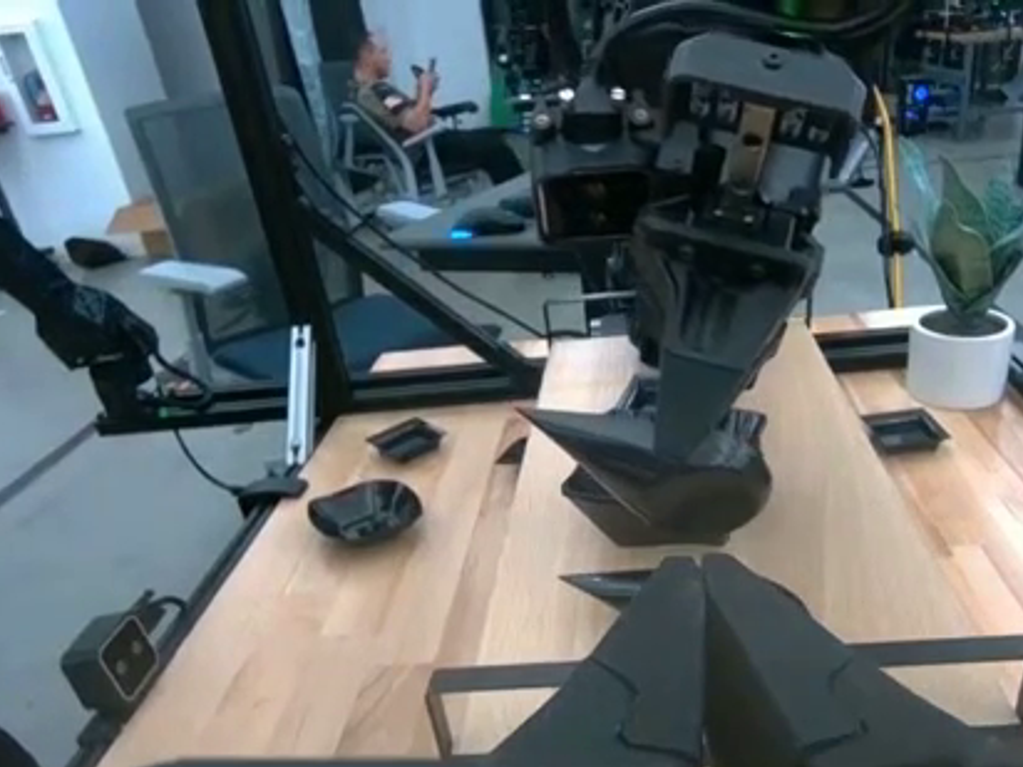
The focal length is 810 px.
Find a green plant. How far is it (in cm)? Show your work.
Pixel: (982, 232)
Opposite edges: (979, 334), (995, 176)
Apparent span = √((995 - 979)² + (334 - 176)²) = 159 px
Real span ≈ 14.4 cm
Depth = focal length × real span / apparent span = 810 × 14.4 / 159 = 73.4 cm
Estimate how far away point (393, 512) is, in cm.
66.4
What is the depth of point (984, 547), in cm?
59.4
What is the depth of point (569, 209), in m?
0.308
